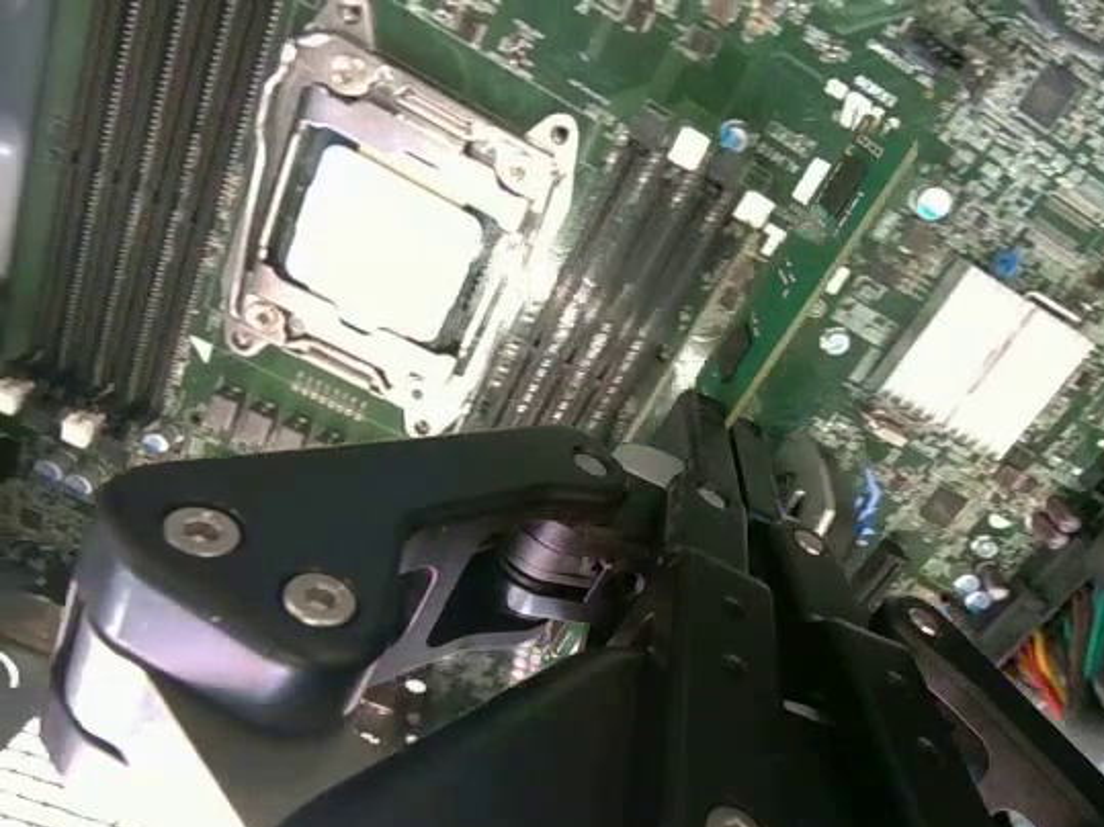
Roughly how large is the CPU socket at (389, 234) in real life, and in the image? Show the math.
True size ≈ 8.2 cm
Endpoints: (340, 376), (440, 92)
Apparent size = sqrt((440 - 340)^2 + (376 - 92)^2) = 301 px
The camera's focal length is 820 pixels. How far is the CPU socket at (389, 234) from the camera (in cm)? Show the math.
Distance = focal length * true size / apparent size = 820 * 8.2 / 301 = 22.3 cm
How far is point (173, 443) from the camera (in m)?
0.24
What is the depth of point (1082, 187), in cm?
21.0
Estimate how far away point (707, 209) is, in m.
0.21
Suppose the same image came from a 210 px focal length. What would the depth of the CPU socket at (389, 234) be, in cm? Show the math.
Distance = focal length * true size / apparent size = 210 * 8.2 / 301 = 5.7 cm
